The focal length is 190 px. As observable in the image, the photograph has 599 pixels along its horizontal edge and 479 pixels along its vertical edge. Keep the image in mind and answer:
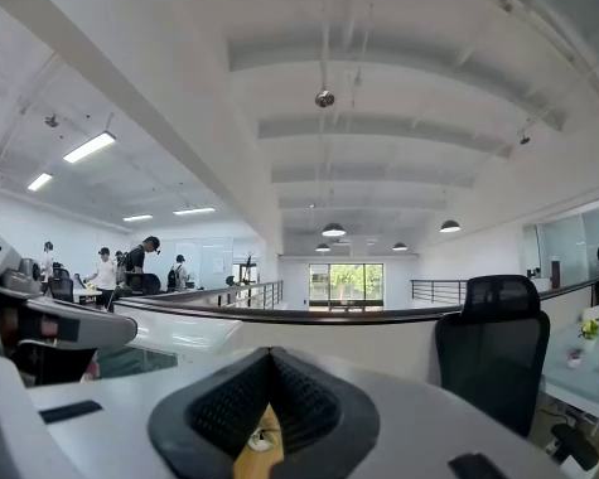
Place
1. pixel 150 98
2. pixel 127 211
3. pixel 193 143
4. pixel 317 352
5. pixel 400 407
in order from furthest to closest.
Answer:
1. pixel 127 211
2. pixel 193 143
3. pixel 150 98
4. pixel 317 352
5. pixel 400 407

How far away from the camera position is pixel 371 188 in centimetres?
483.4

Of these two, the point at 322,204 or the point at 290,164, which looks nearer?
the point at 290,164

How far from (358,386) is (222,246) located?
216.51 inches

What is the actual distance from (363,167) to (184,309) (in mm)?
4536

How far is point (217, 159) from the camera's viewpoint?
1784 mm

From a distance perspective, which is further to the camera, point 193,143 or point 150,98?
point 193,143

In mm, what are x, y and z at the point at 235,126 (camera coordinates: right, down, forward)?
(-813, -1522, 2258)

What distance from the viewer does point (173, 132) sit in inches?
42.91

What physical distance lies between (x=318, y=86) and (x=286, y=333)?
10.052 feet

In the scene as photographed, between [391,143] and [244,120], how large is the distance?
273.4cm

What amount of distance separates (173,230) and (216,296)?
456.6cm

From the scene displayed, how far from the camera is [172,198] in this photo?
4.677 meters

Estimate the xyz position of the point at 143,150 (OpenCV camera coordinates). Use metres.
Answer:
(-3.044, -1.871, 2.886)

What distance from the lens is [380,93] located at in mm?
2426

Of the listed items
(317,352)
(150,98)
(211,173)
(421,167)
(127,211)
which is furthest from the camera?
(127,211)

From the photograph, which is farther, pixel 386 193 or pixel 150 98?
pixel 386 193

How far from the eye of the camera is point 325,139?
3.374 m

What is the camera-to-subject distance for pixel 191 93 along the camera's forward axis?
47.58 inches

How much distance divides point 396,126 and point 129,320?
13.491 ft

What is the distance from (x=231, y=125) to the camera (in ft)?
6.956

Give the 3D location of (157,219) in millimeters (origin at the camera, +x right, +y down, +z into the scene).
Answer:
(-4558, -717, 5117)

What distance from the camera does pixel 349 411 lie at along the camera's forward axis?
4.9 cm
